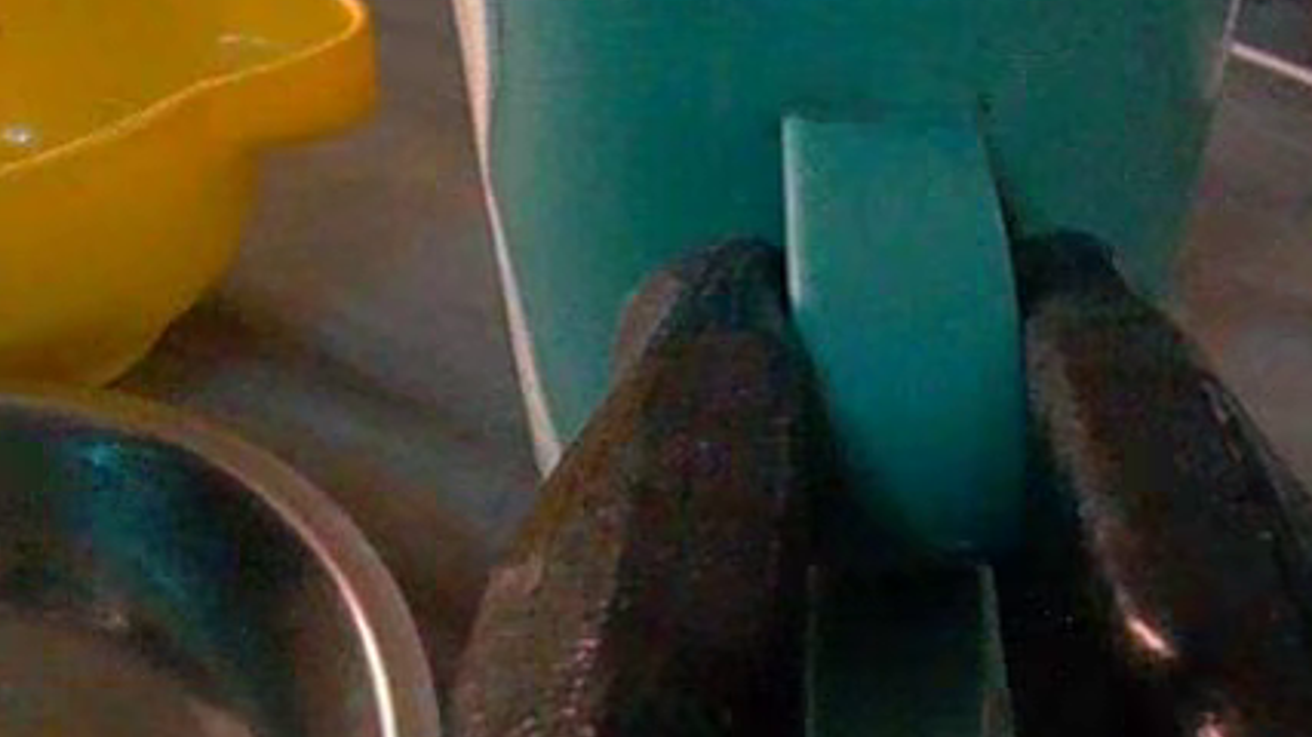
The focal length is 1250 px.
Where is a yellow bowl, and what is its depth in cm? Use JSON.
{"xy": [62, 115], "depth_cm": 23.8}
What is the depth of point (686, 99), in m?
0.10
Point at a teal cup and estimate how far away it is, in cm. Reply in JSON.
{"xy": [874, 13], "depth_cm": 9.2}
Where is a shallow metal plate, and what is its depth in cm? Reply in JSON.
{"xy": [142, 735], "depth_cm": 14.8}
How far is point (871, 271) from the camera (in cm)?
8.1
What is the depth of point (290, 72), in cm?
20.4
